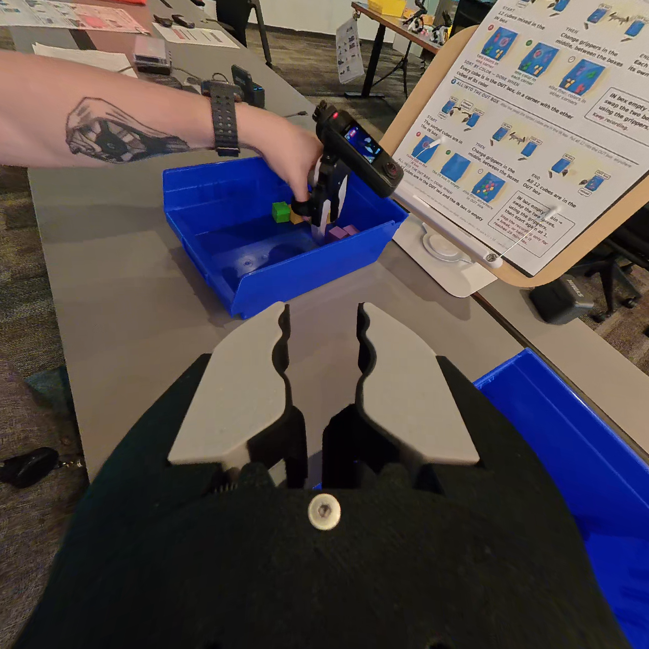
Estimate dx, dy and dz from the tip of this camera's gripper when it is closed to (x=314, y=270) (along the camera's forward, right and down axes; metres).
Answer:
(0.229, -0.013, -0.065)

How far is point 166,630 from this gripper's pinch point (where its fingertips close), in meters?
0.120

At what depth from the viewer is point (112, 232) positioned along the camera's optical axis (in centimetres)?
41.7

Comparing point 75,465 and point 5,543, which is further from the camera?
point 75,465

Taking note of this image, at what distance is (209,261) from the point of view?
0.356m

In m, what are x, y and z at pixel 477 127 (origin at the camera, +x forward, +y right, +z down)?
(0.387, 0.217, -0.280)

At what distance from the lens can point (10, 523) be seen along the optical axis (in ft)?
0.739

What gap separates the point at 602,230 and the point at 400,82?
4.780m

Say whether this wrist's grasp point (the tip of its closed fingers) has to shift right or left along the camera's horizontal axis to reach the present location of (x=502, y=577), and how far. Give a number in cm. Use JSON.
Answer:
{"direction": "right", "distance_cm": 2.8}

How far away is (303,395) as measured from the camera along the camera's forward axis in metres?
0.333

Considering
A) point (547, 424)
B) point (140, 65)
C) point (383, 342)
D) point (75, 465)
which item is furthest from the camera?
point (140, 65)

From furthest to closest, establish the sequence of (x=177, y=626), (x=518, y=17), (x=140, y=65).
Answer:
(x=140, y=65), (x=518, y=17), (x=177, y=626)

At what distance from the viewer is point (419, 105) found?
16.63 inches

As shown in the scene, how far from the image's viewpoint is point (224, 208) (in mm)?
444

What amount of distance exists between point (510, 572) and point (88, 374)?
38.6 cm

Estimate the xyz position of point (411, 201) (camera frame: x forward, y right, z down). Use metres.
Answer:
(0.421, 0.135, -0.190)

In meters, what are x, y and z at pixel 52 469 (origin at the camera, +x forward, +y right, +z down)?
(0.268, -0.267, 0.143)

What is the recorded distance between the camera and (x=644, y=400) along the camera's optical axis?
1.434 ft

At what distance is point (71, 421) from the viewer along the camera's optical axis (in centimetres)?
32.3

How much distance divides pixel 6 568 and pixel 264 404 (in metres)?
0.323

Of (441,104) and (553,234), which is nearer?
(553,234)

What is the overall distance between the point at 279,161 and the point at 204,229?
17.8cm

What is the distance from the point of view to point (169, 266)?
1.322 feet

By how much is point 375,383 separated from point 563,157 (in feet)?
1.476

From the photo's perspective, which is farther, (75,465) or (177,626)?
(75,465)

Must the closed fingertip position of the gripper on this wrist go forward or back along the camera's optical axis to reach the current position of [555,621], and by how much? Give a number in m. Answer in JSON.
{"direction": "back", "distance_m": 0.106}

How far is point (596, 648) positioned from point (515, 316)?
1.796 feet
